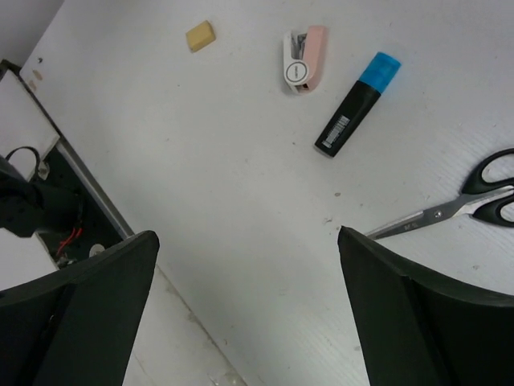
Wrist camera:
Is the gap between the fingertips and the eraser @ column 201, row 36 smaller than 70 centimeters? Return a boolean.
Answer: True
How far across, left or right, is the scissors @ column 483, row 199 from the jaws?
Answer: Right by 19.1 centimeters.
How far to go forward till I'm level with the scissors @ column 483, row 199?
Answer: 8.2 centimeters.
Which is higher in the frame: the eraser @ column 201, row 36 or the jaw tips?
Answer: The eraser @ column 201, row 36.
